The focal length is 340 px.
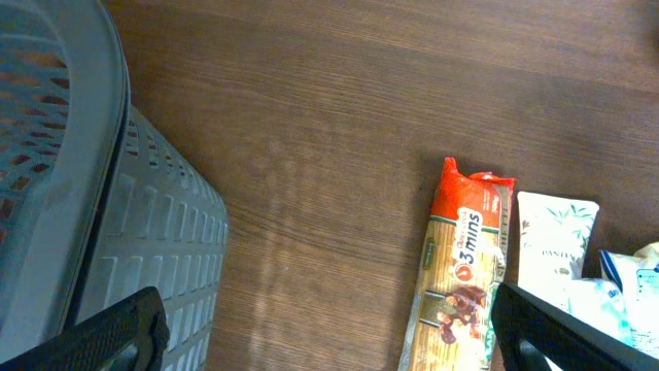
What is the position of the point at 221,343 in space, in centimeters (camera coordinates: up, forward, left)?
(-16.9, 35.7, 11.7)

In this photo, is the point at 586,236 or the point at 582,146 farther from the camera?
the point at 582,146

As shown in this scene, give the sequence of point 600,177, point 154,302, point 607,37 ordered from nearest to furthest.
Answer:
point 154,302
point 600,177
point 607,37

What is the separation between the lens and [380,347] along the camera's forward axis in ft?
1.148

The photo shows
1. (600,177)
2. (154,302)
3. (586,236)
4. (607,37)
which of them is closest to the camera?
(154,302)

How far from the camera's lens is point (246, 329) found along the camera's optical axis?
0.359 m

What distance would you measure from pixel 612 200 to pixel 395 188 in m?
0.243

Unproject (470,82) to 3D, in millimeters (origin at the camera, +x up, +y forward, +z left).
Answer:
(128, 412, -172)

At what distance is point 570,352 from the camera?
0.066 m

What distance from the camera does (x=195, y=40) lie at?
0.442 meters

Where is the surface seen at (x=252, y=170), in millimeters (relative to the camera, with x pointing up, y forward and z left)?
(19, 398, 92)

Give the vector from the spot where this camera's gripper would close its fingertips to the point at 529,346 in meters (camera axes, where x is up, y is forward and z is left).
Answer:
(-0.005, -0.016, -0.049)

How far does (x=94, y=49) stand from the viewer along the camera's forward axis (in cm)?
9.6

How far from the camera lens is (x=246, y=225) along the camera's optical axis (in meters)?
0.384

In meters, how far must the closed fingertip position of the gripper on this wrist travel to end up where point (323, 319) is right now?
0.285

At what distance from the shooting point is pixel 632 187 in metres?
0.375

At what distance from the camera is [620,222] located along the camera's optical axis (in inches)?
14.45

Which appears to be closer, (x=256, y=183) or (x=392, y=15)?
(x=256, y=183)

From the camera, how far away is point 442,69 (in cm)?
41.7

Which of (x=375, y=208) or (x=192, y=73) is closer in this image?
(x=375, y=208)

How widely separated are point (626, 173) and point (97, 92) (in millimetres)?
495

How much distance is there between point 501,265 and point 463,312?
6.1 centimetres

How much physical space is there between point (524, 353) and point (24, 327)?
4.95 inches

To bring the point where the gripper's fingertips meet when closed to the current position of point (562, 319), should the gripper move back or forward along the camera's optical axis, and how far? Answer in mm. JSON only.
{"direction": "back", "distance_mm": 22}

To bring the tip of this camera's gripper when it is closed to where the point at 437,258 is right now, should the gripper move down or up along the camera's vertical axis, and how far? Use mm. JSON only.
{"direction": "down", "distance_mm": 38}

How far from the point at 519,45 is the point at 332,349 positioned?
429 mm

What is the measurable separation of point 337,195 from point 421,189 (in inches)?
3.83
